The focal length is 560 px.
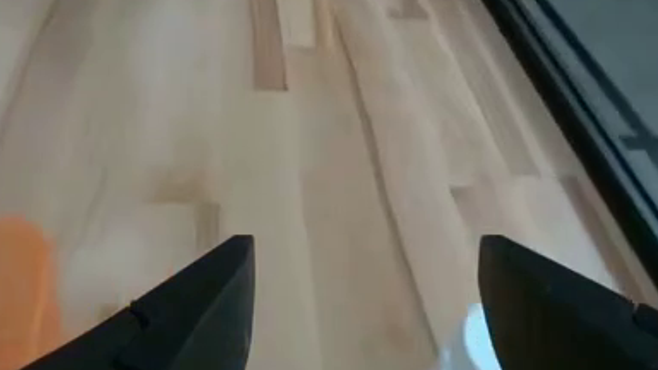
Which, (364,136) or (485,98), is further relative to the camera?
(485,98)

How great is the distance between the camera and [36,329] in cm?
16.9

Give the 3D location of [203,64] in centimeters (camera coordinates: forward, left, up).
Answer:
(37.9, 8.6, 8.3)

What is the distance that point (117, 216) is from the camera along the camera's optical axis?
0.282 meters

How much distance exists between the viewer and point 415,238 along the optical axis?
0.299 meters

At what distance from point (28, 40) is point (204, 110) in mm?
137

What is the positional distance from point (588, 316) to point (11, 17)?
16.76 inches

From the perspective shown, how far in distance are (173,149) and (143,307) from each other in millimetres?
255

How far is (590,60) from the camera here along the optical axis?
216.1 centimetres

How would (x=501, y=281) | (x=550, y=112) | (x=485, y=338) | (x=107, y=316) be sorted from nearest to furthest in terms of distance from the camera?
(x=501, y=281) → (x=485, y=338) → (x=107, y=316) → (x=550, y=112)

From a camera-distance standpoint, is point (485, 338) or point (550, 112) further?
point (550, 112)

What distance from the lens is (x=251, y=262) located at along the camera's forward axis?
10.2 cm

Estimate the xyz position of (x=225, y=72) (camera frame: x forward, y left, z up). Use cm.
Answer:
(37.4, 7.0, 7.6)

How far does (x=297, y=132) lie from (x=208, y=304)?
10.66 inches

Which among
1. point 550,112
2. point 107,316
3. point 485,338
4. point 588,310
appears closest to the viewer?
point 588,310

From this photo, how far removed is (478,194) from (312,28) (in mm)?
190

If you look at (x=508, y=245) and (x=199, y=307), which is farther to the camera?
(x=508, y=245)

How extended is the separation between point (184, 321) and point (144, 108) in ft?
0.953

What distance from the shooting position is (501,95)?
15.82 inches

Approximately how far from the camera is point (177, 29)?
402 millimetres

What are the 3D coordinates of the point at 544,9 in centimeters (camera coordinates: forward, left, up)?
(241.4, -93.9, 76.7)

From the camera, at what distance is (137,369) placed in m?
0.061

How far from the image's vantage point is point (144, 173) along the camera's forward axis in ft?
0.998
